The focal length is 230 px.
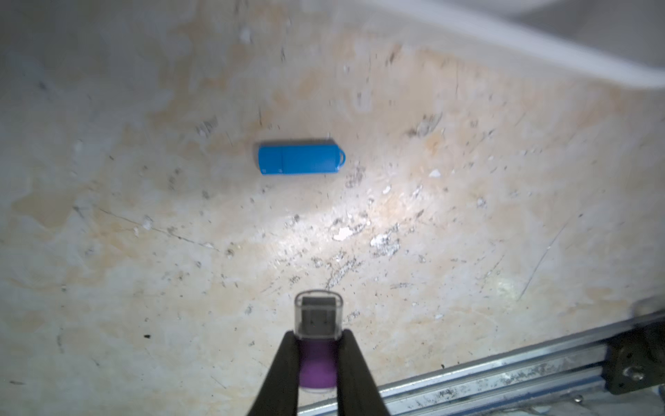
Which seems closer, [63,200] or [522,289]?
[63,200]

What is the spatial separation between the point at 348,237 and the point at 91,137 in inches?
6.79

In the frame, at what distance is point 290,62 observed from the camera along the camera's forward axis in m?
0.133

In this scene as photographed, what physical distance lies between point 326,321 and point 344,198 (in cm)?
9.3

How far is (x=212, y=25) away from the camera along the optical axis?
0.125 meters

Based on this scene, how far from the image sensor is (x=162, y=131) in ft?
0.464

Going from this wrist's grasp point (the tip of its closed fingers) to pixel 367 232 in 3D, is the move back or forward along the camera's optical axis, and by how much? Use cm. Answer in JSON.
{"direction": "forward", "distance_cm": 7.7}

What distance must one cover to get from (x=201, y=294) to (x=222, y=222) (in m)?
0.062

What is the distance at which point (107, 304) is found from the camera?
18.0cm

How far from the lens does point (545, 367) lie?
23.4 cm

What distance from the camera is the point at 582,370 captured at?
0.239 metres

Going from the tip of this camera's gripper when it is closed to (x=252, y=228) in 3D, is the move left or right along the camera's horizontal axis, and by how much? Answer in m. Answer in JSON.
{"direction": "left", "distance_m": 0.053}

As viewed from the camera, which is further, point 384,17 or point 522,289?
point 522,289

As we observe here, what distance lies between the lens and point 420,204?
0.550ft

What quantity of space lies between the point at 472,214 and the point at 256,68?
17.3 centimetres

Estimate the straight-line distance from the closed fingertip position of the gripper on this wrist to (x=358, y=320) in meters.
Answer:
0.116

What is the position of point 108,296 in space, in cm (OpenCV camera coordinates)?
(-16.7, 6.4, 17.8)

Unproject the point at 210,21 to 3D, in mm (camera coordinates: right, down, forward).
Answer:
(-62, -94, 125)

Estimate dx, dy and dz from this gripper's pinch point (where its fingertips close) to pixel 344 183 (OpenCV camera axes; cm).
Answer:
(1.2, -6.6, 6.4)

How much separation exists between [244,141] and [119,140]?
7.4 cm

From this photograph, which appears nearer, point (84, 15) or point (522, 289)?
point (84, 15)

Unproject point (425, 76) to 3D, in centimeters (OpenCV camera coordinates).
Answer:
(6.0, -7.4, 14.0)

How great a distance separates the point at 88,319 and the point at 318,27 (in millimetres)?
261

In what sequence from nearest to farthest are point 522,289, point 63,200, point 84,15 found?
1. point 84,15
2. point 63,200
3. point 522,289

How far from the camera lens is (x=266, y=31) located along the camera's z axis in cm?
12.8

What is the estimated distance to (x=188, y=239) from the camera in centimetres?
16.6

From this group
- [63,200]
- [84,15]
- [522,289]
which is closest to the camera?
[84,15]
